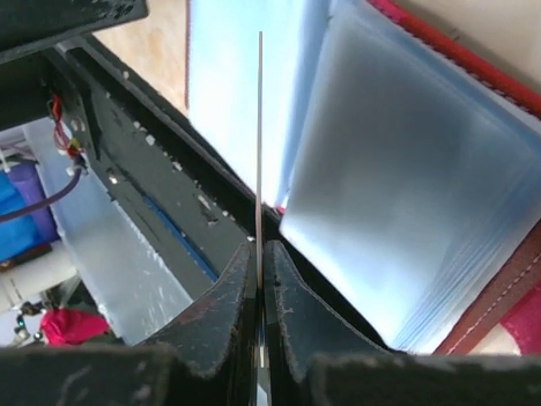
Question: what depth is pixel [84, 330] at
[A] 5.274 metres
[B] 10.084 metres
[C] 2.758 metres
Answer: C

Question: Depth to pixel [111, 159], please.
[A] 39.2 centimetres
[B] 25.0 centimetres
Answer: A

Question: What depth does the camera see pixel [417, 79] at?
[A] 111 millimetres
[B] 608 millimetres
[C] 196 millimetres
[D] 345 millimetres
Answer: A

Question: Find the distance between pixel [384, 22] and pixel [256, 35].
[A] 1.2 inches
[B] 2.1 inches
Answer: B

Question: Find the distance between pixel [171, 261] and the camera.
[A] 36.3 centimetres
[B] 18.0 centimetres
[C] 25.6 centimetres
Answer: A

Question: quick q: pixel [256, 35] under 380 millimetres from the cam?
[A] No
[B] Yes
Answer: B

